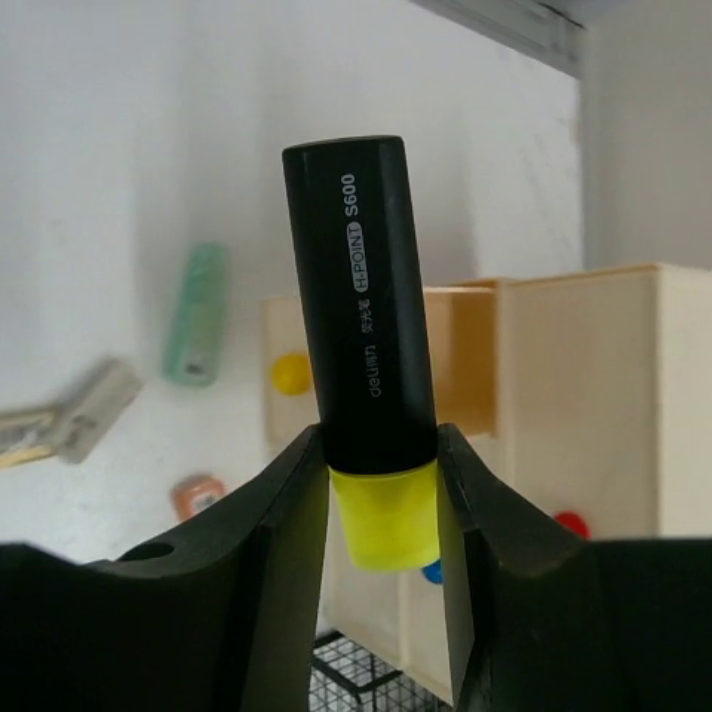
distance camera to the yellow knob (cm): 25.5
object width the marker near (347, 186) (cm): 2.5
the marker near (347, 186) camera depth (cm): 11.2
